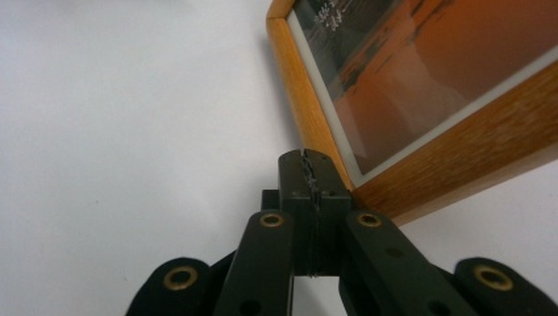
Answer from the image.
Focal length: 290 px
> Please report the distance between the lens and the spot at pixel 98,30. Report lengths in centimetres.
15.6
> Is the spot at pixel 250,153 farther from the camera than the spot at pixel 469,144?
Yes
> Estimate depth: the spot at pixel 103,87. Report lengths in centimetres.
13.8
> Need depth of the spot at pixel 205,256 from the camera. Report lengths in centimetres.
10.4
